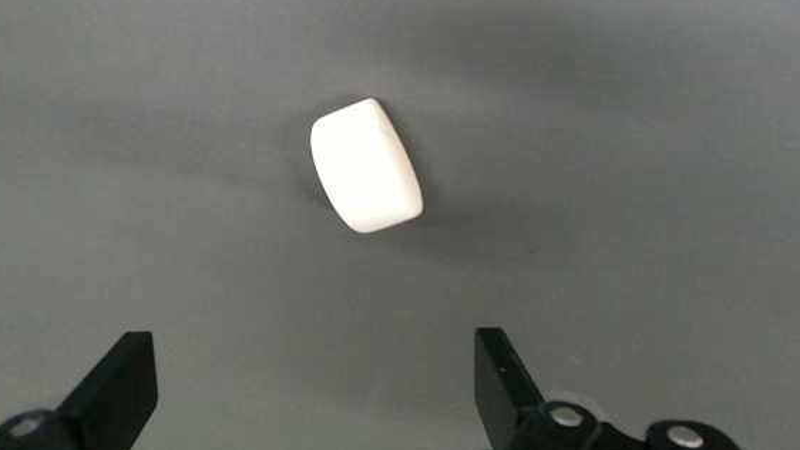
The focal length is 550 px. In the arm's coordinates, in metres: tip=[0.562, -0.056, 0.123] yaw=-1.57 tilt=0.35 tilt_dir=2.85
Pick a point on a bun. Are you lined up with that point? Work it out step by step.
Bun: pixel (365, 167)
Going straight down, the gripper lands at: (350, 205)
Error right in the picture ≈ 0.006 m
Error up in the picture ≈ 0.016 m
Picture right, in the arm's axes = (cos(yaw), sin(yaw)) = (cos(-1.57), sin(-1.57)) = (0.001, -1.000)
Picture up, in the arm's axes = (-sin(yaw), cos(yaw)) = (1.000, 0.001)
Move = error right × picture right + error up × picture up = 0.006 × (0.001, -1.000) + 0.016 × (1.000, 0.001) = (0.016, -0.006) m
Goal = tip + move = (0.562, -0.056) + (0.016, -0.006) = (0.578, -0.062) m
Distance to move = √(0.016² + (-0.006)²) = 0.017 m
Lined up (within 0.02 m)? 0.017 < 0.02, so yes
